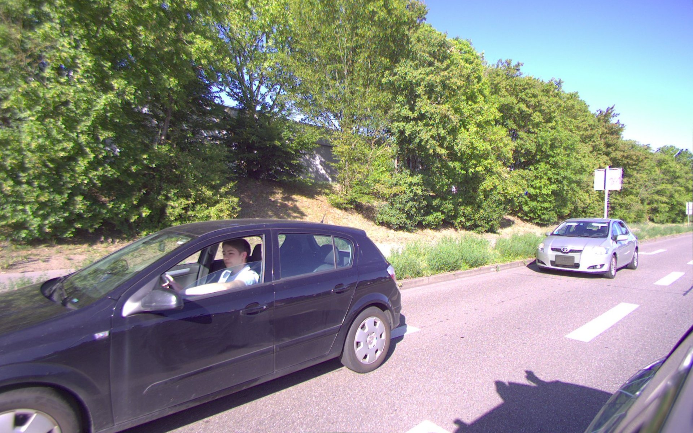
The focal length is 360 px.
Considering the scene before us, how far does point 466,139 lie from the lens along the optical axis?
13864 mm

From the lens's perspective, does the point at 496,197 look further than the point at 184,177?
Yes

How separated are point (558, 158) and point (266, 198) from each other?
19.6m

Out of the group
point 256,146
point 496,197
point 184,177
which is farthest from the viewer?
point 496,197

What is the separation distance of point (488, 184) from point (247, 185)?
449 inches

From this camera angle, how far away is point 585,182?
89.8 ft

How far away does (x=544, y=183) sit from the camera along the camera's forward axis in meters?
23.6

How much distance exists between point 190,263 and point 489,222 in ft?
58.8

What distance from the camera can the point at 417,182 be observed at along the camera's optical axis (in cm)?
1487

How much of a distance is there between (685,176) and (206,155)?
7791 centimetres

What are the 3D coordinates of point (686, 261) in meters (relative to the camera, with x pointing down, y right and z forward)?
(1.63, 11.89, 12.36)

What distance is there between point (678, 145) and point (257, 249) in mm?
88004

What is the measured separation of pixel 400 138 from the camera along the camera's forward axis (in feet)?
50.4

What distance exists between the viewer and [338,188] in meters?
16.2

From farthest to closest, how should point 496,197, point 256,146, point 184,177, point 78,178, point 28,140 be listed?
point 496,197 > point 256,146 > point 184,177 > point 78,178 > point 28,140

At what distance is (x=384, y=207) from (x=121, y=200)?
9845 millimetres

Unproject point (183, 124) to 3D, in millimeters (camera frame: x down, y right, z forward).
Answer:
(-2730, -5116, 11603)

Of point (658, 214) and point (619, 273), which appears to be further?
point (658, 214)

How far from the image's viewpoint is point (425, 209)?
52.3ft

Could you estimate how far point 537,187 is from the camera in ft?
81.1

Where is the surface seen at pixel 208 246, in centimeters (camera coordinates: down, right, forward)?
(24, -98, 264)

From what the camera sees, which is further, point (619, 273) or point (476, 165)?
point (476, 165)

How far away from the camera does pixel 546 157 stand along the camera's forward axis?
24.2 m
